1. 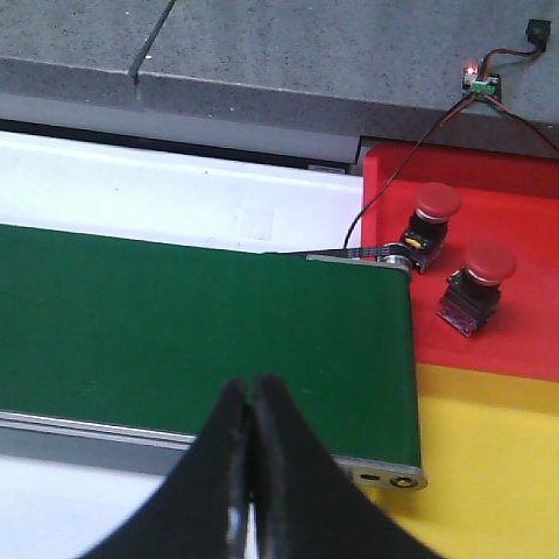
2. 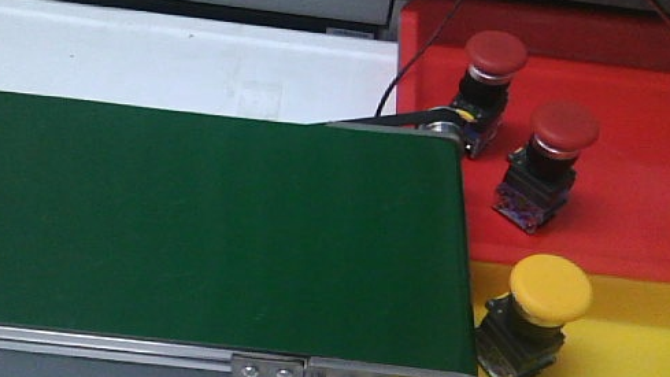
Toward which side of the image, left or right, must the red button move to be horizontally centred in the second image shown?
left

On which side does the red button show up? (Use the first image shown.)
right

